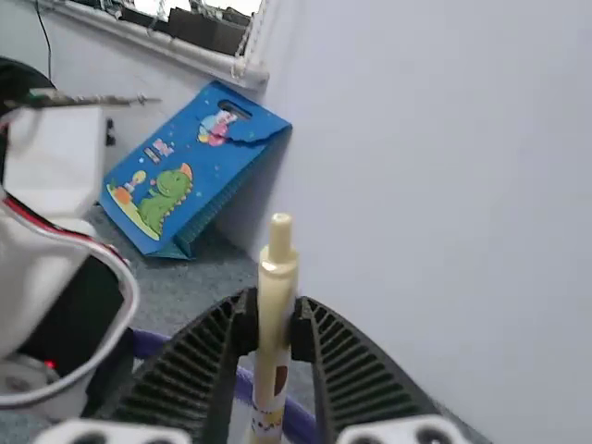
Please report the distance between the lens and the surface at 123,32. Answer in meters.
0.831 m

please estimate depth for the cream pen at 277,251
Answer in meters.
0.113 m

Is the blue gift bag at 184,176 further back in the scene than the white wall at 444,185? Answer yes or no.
Yes

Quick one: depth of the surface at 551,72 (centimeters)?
39.6 cm

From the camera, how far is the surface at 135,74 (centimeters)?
83.5 cm

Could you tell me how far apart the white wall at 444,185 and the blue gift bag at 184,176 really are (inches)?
14.1 in

